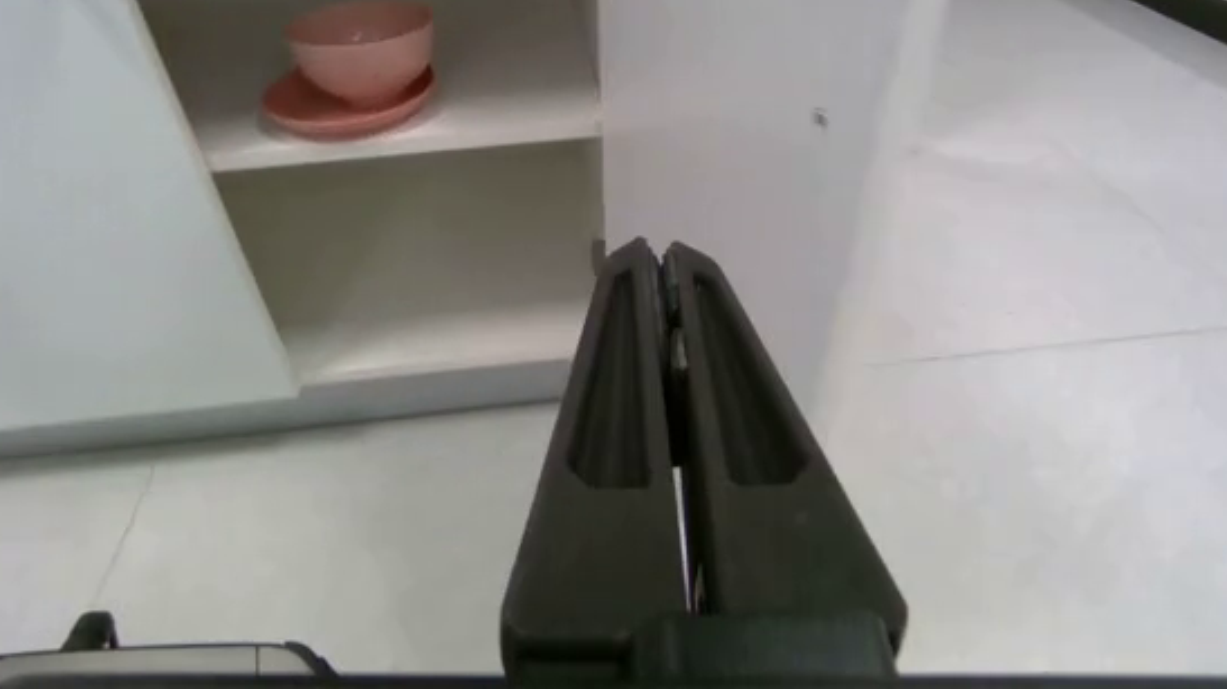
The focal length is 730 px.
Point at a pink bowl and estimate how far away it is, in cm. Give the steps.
Position in the image: (335, 48)
Endpoints: (292, 52), (429, 52)
Span in the image = 429 - 292 = 137 px
Real span ≈ 12.7 cm
Depth = focal length × real span / span in the image = 730 × 12.7 / 137 = 67.7 cm
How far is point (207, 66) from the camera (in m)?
0.84
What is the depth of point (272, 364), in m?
0.82
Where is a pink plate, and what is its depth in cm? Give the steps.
Position in the image: (306, 108)
Endpoints: (263, 106), (424, 103)
Span in the image = √((424 - 263)² + (106 - 103)²) = 161 px
Real span ≈ 16.1 cm
Depth = focal length × real span / span in the image = 730 × 16.1 / 161 = 73.0 cm
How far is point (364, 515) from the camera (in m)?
0.85
